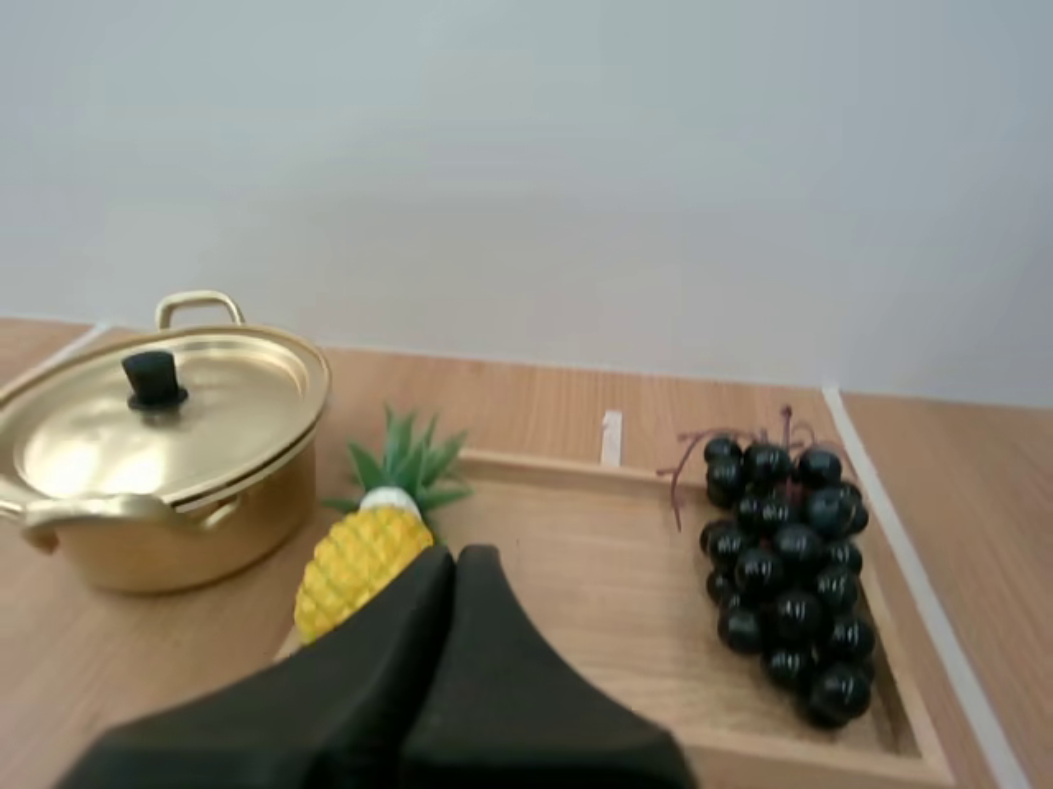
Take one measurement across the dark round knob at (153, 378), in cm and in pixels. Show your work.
Physical size ≈ 3.1 cm
Opposite edges: (149, 350), (159, 410)
Size in the image = sqrt((159 - 149)^2 + (410 - 350)^2) = 61 px
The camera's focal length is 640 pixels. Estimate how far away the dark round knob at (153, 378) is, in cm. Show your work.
Depth = focal length * physical size / size in the image = 640 * 3.1 / 61 = 32.5 cm
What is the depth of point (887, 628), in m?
0.280
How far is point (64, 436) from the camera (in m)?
0.310
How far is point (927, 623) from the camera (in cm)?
31.0
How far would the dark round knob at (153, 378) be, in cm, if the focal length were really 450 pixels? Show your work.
Depth = focal length * physical size / size in the image = 450 * 3.1 / 61 = 22.9 cm
